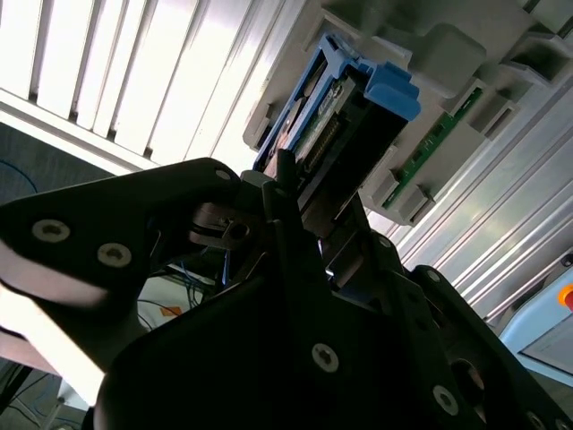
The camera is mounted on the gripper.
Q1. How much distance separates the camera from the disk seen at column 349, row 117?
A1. ~0.126 metres.

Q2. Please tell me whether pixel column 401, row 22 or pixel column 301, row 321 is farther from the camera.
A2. Pixel column 401, row 22.

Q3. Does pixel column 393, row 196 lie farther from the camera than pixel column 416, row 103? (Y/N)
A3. Y.

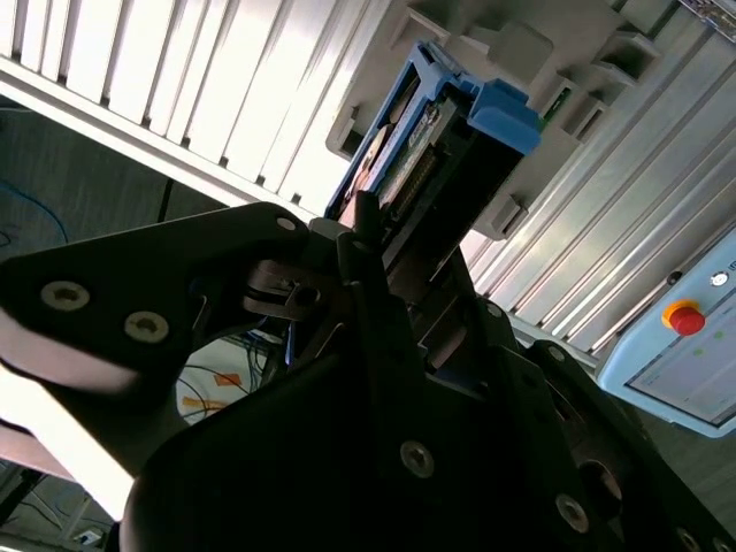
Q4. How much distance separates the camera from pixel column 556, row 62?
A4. ~0.382 metres.

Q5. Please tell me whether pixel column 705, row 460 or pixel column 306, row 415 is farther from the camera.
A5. Pixel column 705, row 460.

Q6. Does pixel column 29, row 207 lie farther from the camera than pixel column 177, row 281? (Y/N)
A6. Y.

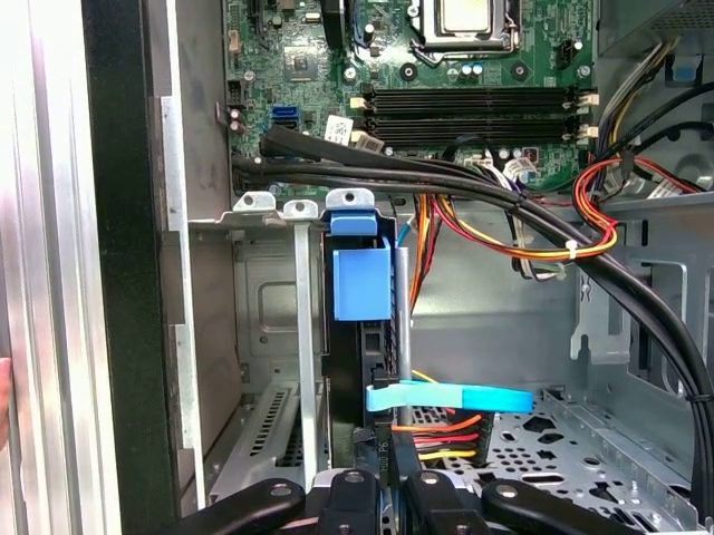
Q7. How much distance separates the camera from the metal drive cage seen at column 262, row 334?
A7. ~0.319 metres.

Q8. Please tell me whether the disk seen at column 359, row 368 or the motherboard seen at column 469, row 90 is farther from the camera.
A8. The motherboard.

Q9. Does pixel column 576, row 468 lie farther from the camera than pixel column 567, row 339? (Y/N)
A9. N.

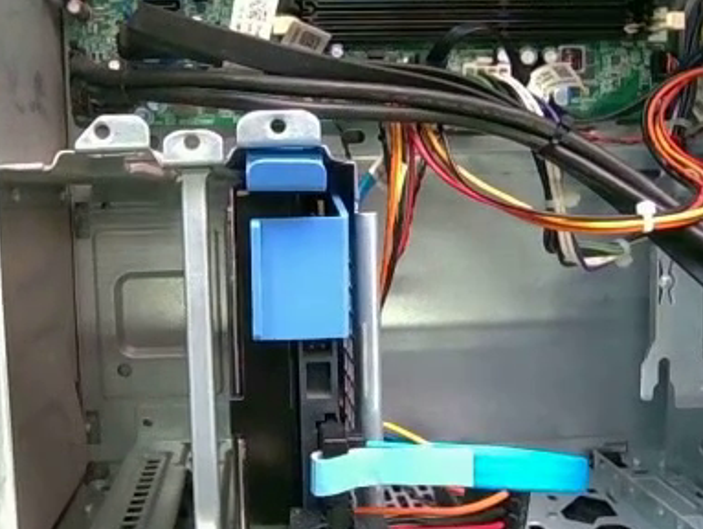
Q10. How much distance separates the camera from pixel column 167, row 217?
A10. ~0.300 metres.

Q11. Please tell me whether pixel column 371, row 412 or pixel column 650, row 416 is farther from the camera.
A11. Pixel column 650, row 416.

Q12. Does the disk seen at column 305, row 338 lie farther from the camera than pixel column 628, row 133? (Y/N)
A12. N.

